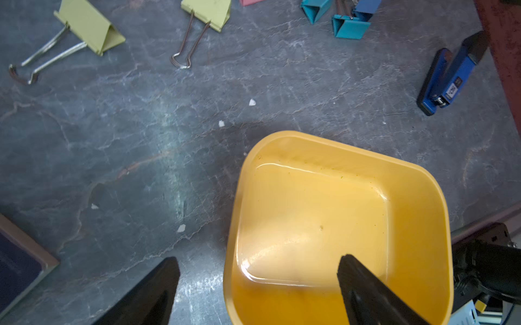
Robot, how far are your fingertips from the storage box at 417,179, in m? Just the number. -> 0.23
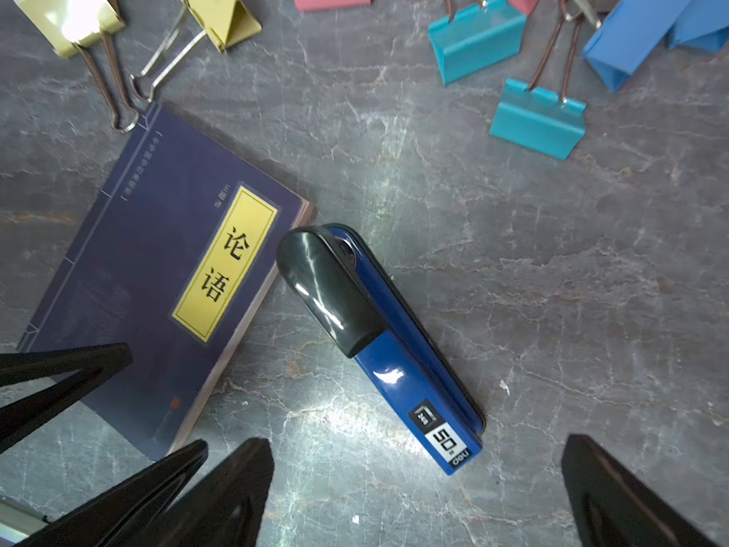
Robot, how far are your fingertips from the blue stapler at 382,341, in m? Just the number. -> 0.07
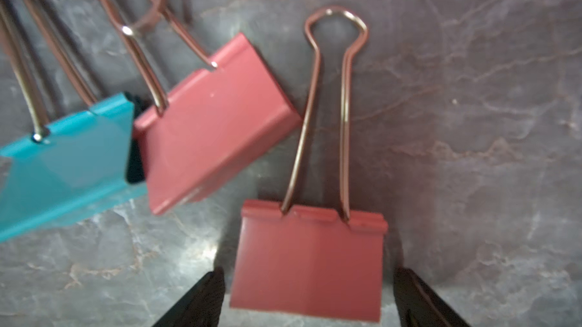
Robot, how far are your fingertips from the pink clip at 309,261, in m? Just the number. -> 0.03
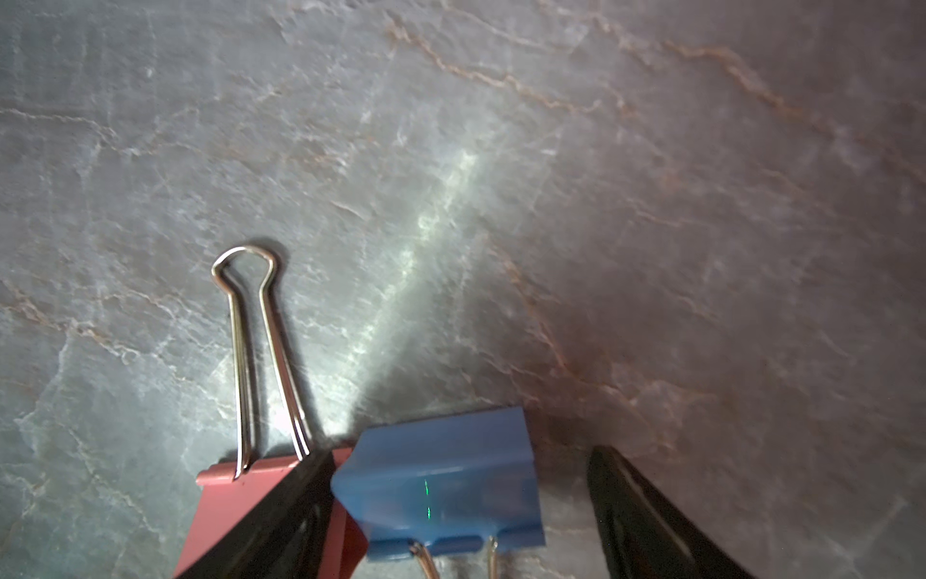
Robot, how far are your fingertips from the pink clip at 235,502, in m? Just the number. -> 0.07
